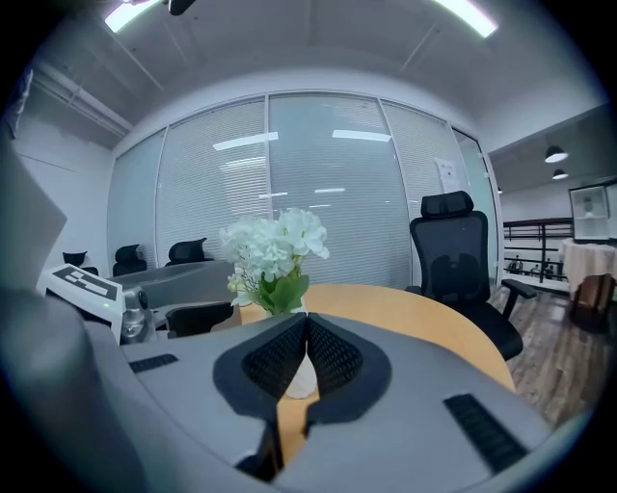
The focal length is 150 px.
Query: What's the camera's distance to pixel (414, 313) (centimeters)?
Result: 37.5 cm
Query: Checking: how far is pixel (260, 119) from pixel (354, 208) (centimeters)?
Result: 108.2 cm
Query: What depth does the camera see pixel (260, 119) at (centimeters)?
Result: 97.6 cm
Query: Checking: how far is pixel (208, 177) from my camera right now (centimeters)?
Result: 95.4 cm
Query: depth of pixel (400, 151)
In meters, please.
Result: 1.052 m
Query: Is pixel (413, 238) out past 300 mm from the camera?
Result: Yes
